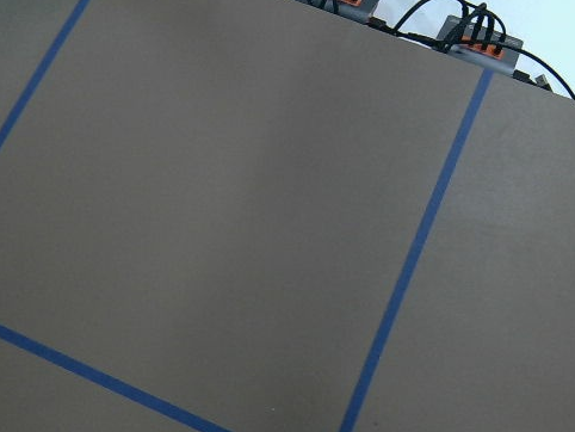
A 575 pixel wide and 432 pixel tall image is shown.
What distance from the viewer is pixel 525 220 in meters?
0.478

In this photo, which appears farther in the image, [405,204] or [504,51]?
[504,51]

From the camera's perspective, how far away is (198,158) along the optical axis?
52.1cm

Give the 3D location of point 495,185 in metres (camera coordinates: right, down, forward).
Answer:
(0.189, -0.028, 0.490)

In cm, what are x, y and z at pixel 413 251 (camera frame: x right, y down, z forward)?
(11.1, 3.1, 47.8)

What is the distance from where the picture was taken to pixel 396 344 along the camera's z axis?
45.5 cm

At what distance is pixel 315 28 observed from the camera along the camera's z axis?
0.553 metres

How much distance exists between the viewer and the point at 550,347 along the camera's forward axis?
44.3 centimetres

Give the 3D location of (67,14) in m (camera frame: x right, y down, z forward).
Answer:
(-0.222, -0.203, 0.580)

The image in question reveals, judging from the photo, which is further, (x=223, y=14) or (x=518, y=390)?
(x=223, y=14)

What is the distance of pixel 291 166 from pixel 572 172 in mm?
256

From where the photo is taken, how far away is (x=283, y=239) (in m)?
0.491

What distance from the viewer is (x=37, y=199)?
0.520m

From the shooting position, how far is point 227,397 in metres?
0.454

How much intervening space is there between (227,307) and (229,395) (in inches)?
2.90

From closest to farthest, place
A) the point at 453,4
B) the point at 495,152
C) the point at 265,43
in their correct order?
the point at 495,152 → the point at 265,43 → the point at 453,4

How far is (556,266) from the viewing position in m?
0.463

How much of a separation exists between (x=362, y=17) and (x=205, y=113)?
23.2cm

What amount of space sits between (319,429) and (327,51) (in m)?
0.350

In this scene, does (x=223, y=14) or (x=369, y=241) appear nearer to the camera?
(x=369, y=241)

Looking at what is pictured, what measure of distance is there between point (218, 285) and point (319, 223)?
104mm

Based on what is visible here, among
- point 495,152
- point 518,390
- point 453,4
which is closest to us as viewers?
point 518,390

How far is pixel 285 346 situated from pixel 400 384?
10.0 centimetres
